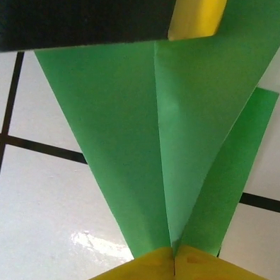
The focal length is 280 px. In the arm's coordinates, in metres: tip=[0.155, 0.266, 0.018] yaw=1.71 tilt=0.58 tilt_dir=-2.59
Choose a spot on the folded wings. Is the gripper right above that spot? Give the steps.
Folded wings: at (154, 143)
Spot straight below the gripper: (180, 253)
Gap right in the image ≈ -0.008 m
Gap up in the image ≈ 0.041 m
Image right, in the arm's axes = (cos(yaw), sin(yaw)) = (cos(1.71), sin(1.71)) = (-0.139, 0.990)
Image up, in the arm's axes = (-sin(yaw), cos(yaw)) = (-0.990, -0.139)
Move = gap right × image right + gap up × image up = -0.008 × (-0.139, 0.990) + 0.041 × (-0.990, -0.139) = (-0.039, -0.014) m
Target = tip + move = (0.155, 0.266) + (-0.039, -0.014) = (0.116, 0.252) m
Distance to move = √((-0.039)² + (-0.014)²) = 0.041 m
Lined up (within 0.02 m)? 0.041 ≥ 0.02, so no
